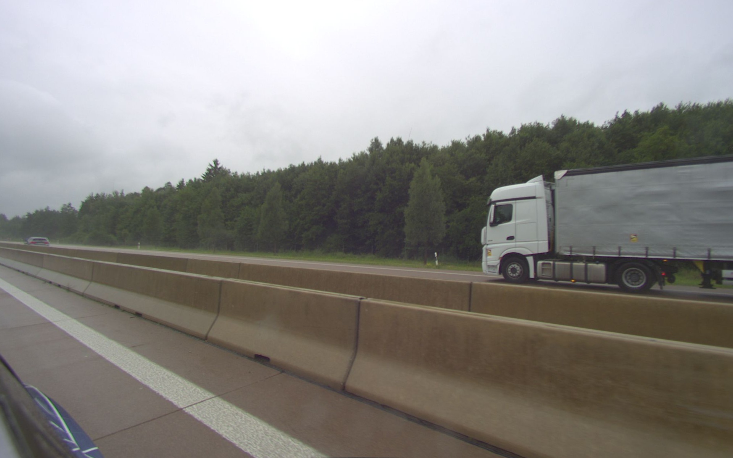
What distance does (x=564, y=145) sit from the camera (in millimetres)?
44130

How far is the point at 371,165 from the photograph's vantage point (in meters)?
57.8

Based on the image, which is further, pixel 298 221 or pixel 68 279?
pixel 298 221

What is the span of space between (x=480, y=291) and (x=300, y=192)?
66518 millimetres

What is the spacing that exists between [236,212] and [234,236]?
5.64 meters

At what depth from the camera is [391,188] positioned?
167 feet

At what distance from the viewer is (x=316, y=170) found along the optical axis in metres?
74.8

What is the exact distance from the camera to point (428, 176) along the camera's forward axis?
120 ft

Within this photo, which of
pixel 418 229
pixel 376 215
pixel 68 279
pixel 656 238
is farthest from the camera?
pixel 376 215

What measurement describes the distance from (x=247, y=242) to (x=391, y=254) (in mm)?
32617

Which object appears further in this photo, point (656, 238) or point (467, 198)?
point (467, 198)

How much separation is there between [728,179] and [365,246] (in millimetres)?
50497

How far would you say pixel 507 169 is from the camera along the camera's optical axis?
151 feet

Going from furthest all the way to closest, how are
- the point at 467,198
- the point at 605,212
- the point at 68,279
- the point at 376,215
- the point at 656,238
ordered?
the point at 376,215 > the point at 467,198 > the point at 605,212 > the point at 656,238 > the point at 68,279

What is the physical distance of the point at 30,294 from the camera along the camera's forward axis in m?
9.77

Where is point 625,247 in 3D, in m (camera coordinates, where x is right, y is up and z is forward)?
(8.34, -0.59, 12.01)

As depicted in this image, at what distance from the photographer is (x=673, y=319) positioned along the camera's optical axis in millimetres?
3839

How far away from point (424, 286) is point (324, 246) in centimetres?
4748

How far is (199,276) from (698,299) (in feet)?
33.3

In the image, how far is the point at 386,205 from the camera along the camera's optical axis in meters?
51.1

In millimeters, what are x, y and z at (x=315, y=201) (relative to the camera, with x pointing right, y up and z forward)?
(-7382, 4191, 62788)

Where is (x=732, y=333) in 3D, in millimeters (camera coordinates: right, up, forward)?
(3482, -960, 3567)

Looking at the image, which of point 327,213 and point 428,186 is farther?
point 327,213
